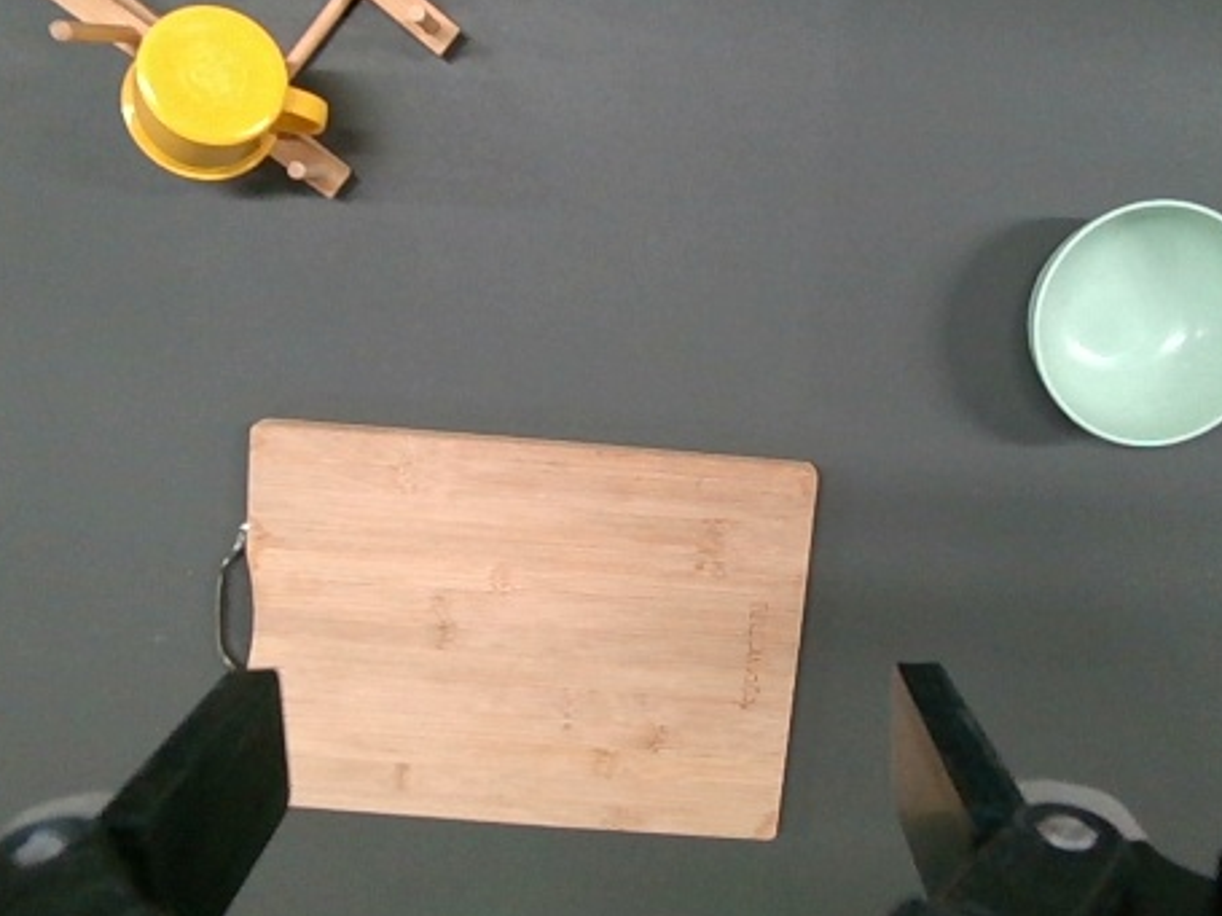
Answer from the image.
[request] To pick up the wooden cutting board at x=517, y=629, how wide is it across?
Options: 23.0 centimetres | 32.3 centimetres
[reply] 32.3 centimetres
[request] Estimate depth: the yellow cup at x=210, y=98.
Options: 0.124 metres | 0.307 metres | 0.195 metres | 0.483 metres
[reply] 0.483 metres
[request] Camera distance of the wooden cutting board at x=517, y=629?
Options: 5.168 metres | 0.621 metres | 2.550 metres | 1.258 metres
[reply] 0.621 metres
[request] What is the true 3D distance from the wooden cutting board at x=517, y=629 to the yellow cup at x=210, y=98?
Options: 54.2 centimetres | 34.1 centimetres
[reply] 34.1 centimetres
